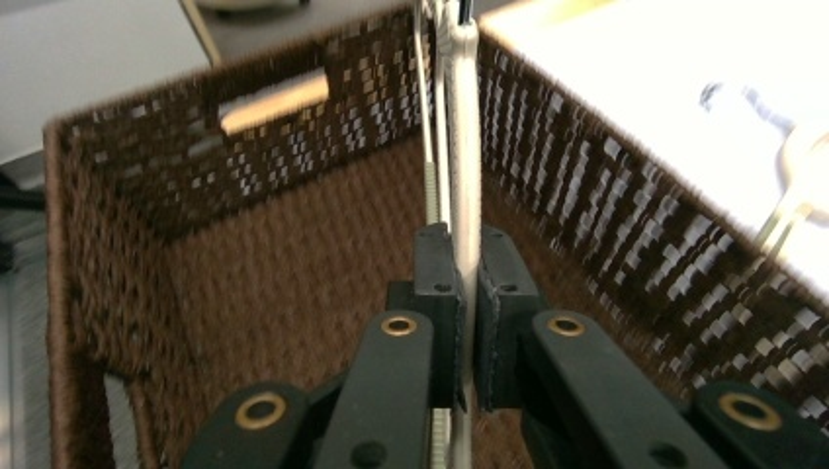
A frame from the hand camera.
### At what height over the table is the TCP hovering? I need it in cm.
17.1 centimetres.

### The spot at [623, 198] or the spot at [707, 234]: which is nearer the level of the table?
The spot at [623, 198].

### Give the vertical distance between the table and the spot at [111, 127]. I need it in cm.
10.6 centimetres.

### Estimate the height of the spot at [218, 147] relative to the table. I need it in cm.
6.7 centimetres.

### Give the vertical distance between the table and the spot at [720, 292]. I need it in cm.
9.1 centimetres.

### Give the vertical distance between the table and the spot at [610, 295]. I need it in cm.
1.6 centimetres.

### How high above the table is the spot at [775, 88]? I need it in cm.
0.0 centimetres.

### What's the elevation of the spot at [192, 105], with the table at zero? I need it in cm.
10.2 centimetres.

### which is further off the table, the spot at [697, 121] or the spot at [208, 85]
The spot at [208, 85].

